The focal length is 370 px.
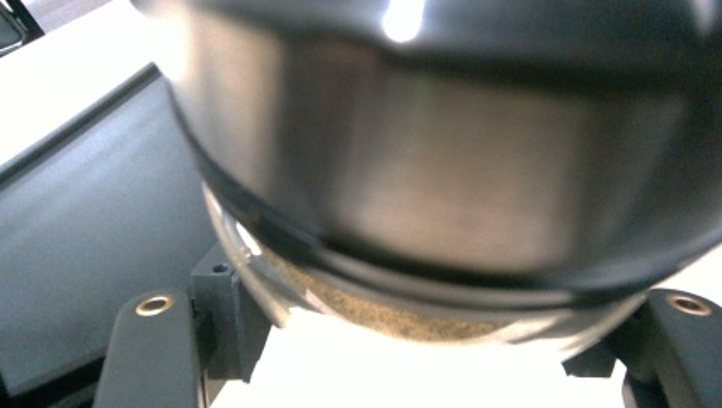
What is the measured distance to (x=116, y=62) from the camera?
1.047 ft

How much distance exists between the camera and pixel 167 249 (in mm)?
222

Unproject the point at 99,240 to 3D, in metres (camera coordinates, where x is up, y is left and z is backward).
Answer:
(-0.022, 0.160, -0.224)

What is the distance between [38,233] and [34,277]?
3.1 cm

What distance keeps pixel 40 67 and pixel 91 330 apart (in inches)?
9.92

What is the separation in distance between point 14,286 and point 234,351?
0.703ft

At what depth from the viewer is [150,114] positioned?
0.284 metres

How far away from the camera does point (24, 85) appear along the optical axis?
0.295 metres

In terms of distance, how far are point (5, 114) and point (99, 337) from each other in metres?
0.209

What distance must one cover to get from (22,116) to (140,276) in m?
0.179

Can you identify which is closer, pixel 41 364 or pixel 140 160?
pixel 41 364

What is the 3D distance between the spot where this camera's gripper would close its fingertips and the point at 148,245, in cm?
17.7

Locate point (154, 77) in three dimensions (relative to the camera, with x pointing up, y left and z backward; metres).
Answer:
(0.108, 0.176, -0.311)

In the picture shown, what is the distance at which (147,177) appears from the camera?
9.92 inches

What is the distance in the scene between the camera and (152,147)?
10.50 inches

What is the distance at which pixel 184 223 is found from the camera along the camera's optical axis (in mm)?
233

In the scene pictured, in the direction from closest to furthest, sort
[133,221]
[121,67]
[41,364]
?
[41,364] → [133,221] → [121,67]

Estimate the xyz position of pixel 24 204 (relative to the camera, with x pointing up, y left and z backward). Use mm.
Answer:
(0, 214, -234)

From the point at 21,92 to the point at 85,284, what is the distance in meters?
0.195

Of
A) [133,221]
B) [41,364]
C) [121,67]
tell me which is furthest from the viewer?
[121,67]

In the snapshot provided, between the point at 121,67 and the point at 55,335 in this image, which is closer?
the point at 55,335

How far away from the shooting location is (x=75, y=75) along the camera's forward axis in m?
0.305

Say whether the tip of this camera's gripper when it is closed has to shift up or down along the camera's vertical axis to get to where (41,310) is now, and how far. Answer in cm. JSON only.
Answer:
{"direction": "down", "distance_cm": 5.0}

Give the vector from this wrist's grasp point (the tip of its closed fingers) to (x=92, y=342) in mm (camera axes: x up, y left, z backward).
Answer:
(-63, 146, -73)

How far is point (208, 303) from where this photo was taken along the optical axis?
0.072 meters

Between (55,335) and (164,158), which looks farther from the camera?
(164,158)
